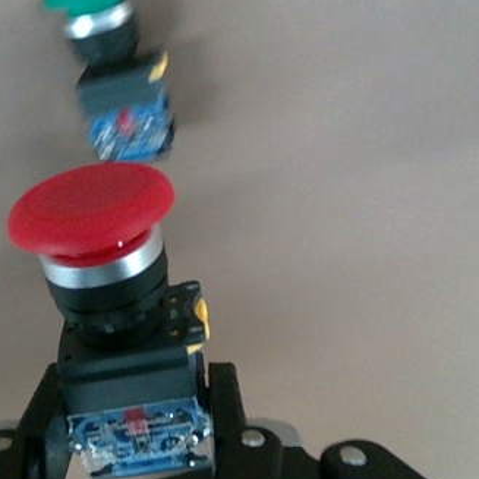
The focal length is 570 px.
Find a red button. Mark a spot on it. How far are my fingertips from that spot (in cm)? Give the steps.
Where the fingertips would meet: pixel (140, 391), depth ≈ 16.4 cm
Red button: pixel (84, 216), depth ≈ 12.6 cm
Ahead = object depth - fingertip depth = 12.6 - 16.4 = -3.8 cm
Right of the fingertips ≈ -1.0 cm
Down from the fingertips ≈ -5.3 cm
Distance = sqrt(ahead^2 + right^2 + down^2) = sqrt((-3.8)^2 + (-1.0)^2 + (-5.3)^2) = 6.6 cm
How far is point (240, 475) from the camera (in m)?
0.103
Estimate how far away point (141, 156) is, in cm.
25.0
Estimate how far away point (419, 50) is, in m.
0.249
